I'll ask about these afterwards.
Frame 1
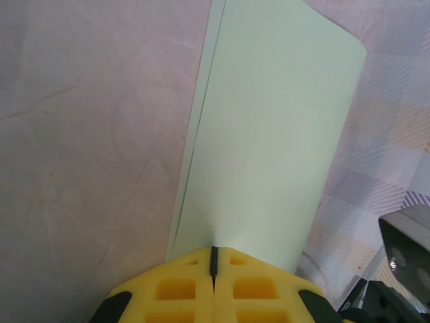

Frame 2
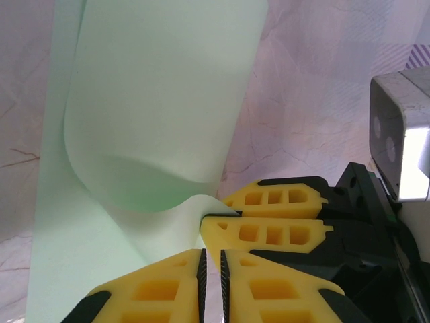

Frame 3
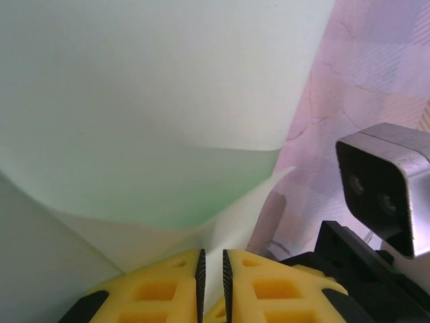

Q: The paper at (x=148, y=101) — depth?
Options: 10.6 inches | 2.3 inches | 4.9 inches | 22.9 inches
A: 2.3 inches
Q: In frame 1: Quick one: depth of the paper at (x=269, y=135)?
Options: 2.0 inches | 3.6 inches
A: 3.6 inches
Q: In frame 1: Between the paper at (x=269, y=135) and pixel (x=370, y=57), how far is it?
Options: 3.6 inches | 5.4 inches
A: 3.6 inches
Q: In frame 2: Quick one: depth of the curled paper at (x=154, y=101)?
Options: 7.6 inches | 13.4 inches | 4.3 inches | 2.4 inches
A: 4.3 inches
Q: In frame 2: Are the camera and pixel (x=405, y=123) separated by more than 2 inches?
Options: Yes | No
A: Yes
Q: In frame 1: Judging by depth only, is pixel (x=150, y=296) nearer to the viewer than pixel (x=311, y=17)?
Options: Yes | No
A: Yes
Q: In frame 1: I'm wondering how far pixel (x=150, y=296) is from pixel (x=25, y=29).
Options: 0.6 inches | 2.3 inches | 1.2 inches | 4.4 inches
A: 2.3 inches
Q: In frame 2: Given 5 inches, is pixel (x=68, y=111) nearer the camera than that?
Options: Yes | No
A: Yes
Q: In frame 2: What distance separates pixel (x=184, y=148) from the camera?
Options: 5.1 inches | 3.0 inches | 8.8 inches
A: 5.1 inches
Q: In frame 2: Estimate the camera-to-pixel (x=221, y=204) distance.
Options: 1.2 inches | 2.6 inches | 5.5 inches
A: 5.5 inches
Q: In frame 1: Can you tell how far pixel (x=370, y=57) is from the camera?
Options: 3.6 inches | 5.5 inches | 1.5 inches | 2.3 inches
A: 5.5 inches
